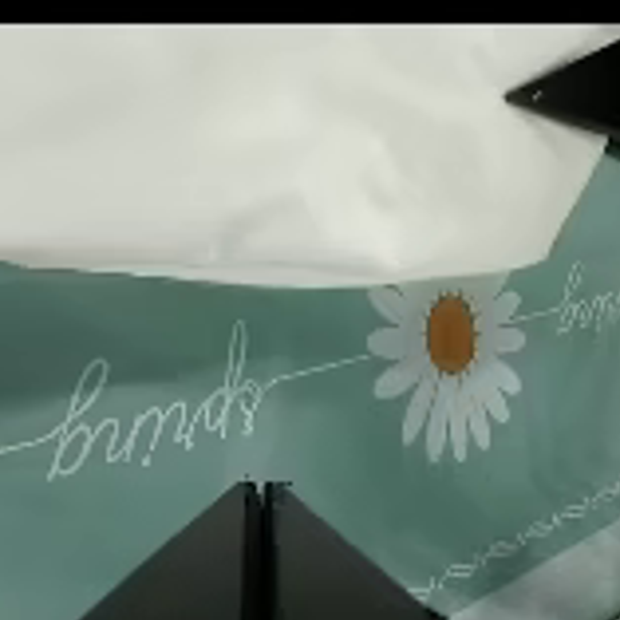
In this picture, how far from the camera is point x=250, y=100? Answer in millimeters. The distance between the lens and point x=250, y=100 is 354 mm.
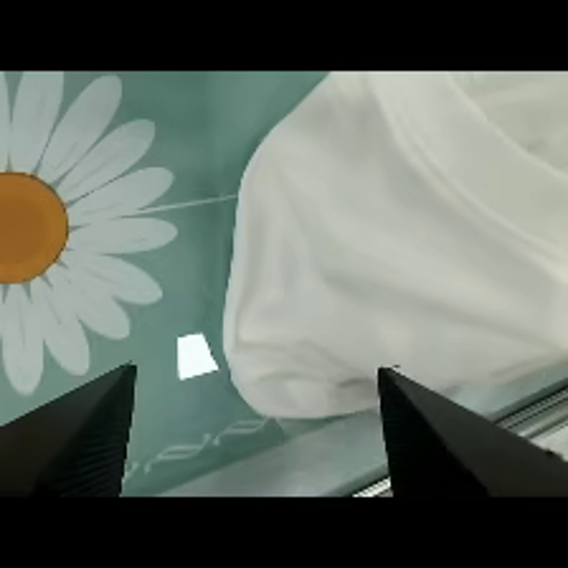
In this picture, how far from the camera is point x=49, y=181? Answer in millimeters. The distance between the lens and point x=49, y=181 is 211 mm.
